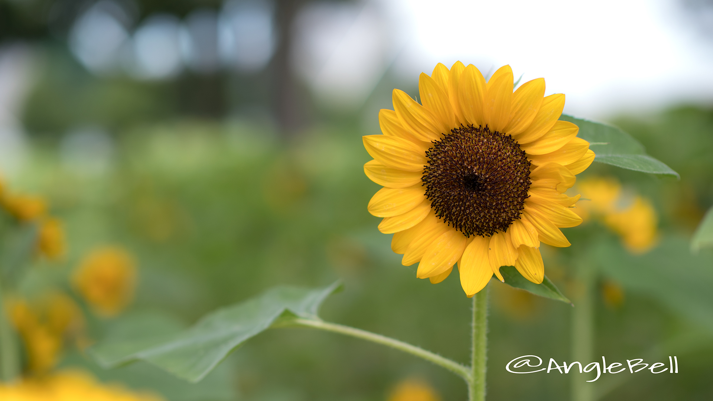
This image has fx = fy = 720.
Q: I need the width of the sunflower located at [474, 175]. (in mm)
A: 125 millimeters.
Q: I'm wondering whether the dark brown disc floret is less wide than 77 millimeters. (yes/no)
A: Yes.
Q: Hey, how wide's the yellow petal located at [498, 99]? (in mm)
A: 16 millimeters.
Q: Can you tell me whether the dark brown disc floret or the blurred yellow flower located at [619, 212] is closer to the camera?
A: The dark brown disc floret.
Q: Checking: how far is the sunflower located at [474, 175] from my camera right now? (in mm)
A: 411 millimeters.
